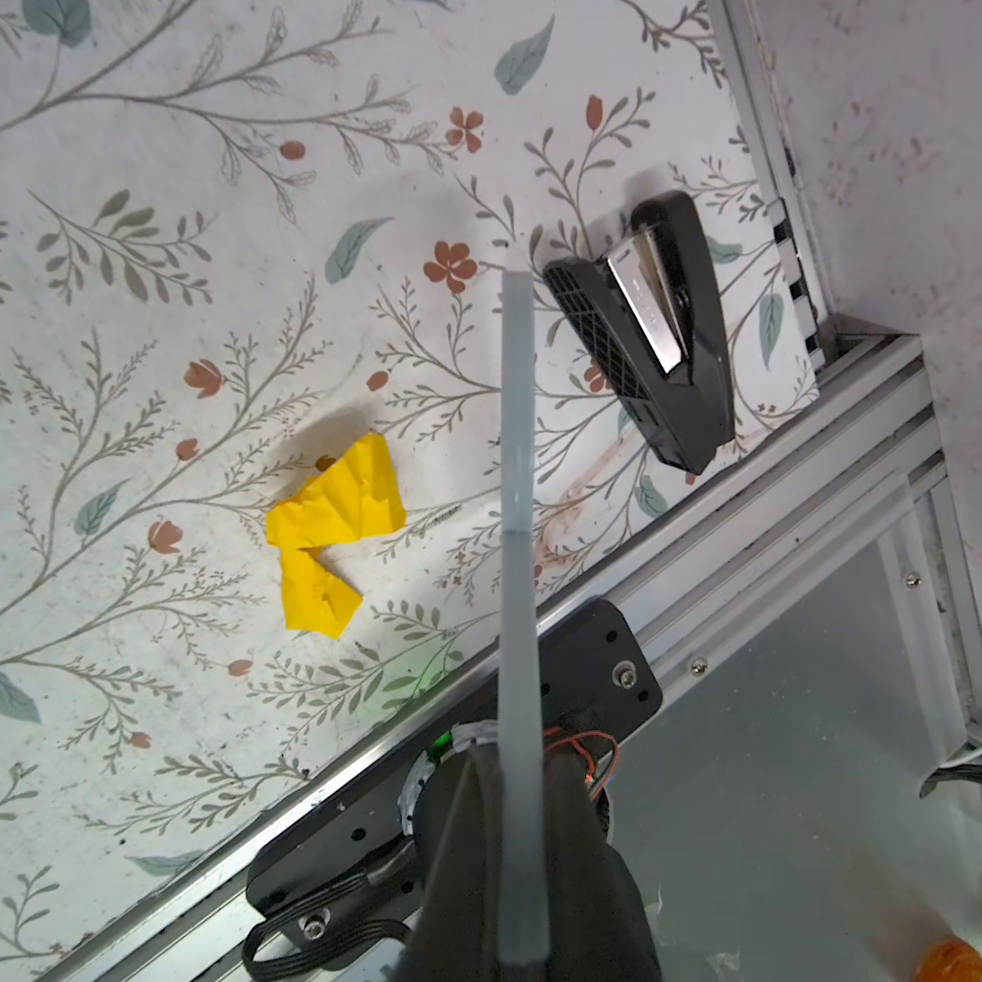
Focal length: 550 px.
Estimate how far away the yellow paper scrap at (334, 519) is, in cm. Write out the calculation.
True span ~ 7.7 cm
Opposite edges: (284, 610), (382, 436)
Span in the image = sqrt((382 - 284)**2 + (610 - 436)**2) = 200 px
Depth = focal length * true span / span in the image = 550 * 7.7 / 200 = 21.2 cm
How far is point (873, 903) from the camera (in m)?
0.40
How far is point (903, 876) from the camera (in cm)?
40.5
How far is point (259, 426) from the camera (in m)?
0.20
